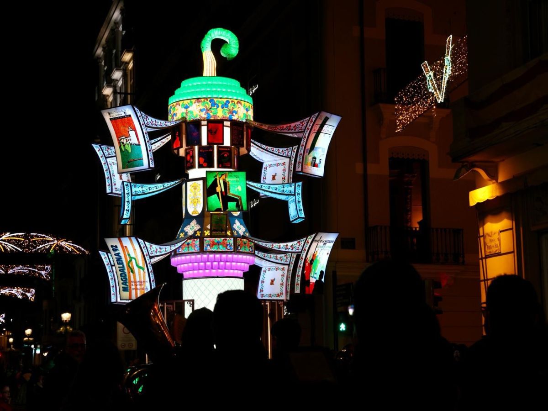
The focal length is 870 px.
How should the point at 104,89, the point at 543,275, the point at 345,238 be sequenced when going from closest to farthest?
1. the point at 543,275
2. the point at 345,238
3. the point at 104,89

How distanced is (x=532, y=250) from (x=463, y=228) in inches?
481

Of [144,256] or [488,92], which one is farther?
[144,256]

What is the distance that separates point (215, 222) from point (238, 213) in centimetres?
67

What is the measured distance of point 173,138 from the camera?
2058cm

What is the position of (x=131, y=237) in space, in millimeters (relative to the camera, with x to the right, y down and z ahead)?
(-3192, 722, 19609)

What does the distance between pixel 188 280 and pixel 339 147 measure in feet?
20.0

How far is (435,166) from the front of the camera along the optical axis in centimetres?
2497

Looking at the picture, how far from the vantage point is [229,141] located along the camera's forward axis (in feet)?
65.5

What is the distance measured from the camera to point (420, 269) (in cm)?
2378

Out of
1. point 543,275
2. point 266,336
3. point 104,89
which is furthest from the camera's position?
point 104,89

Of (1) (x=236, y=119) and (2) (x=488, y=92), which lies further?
(1) (x=236, y=119)

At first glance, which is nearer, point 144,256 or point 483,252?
point 483,252

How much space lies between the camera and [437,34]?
25.6 m

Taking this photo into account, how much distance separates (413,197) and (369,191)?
178cm

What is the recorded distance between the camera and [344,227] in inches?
925

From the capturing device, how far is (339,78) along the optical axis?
2402 centimetres

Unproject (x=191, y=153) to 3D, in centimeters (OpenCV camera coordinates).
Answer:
(-190, -120, 2008)

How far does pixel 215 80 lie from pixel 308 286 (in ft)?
17.0

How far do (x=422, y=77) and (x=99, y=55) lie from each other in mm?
37337

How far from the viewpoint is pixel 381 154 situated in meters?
24.3

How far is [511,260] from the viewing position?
43.9 ft

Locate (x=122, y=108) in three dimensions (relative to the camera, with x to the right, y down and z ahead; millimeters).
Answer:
(-3483, -2216, 20047)
